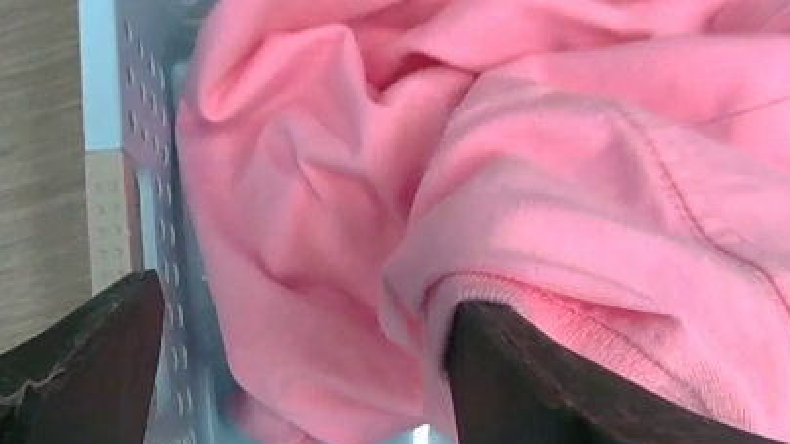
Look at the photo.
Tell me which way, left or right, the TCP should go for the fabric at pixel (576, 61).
Right.
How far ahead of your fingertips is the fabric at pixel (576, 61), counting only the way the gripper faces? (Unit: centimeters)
8.5 centimeters.
